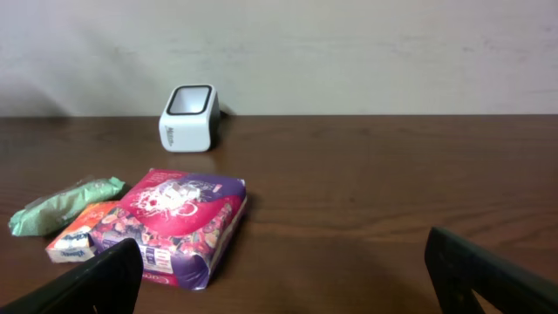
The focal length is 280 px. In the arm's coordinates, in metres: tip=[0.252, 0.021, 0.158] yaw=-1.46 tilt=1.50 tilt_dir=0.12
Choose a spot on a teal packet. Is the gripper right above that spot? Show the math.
Teal packet: at (55, 209)
Going straight down, the gripper lands: below the image
Gap right in the image ≈ -0.269 m
Gap up in the image ≈ 0.190 m
Image right, in the arm's axes = (cos(yaw), sin(yaw)) = (cos(-1.46), sin(-1.46)) = (0.111, -0.994)
Image up, in the arm's axes = (-sin(yaw), cos(yaw)) = (0.994, 0.111)
Move = gap right × image right + gap up × image up = -0.269 × (0.111, -0.994) + 0.190 × (0.994, 0.111) = (0.159, 0.288) m
New position = tip + move = (0.252, 0.021) + (0.159, 0.288) = (0.411, 0.309) m
Distance to move = √(0.159² + 0.288²) = 0.329 m
Lined up (within 0.02 m)? 0.329 ≥ 0.02, so no
